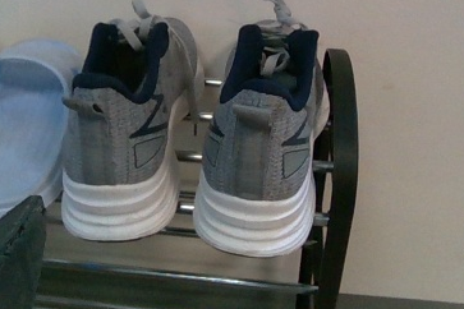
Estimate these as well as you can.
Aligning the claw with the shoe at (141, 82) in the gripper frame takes 6 cm to the left and 11 cm down.
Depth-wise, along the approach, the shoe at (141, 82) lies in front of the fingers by 26 cm.
